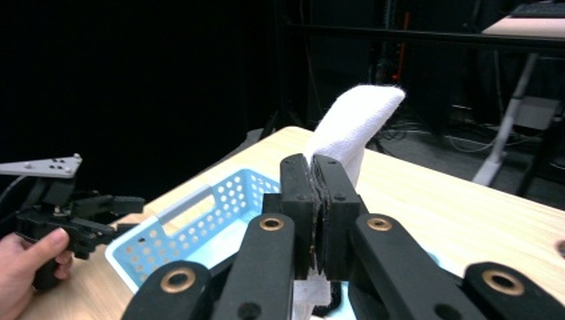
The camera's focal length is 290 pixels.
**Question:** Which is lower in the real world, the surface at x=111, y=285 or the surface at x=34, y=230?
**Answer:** the surface at x=111, y=285

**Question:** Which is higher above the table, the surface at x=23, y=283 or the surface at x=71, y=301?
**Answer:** the surface at x=23, y=283

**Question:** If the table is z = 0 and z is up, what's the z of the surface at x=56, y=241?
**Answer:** 10.0 cm

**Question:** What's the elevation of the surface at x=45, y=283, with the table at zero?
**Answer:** 2.3 cm

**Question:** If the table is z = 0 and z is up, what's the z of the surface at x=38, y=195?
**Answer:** 13.6 cm

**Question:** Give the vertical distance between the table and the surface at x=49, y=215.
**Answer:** 11.2 cm

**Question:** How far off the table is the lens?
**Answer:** 31.9 cm

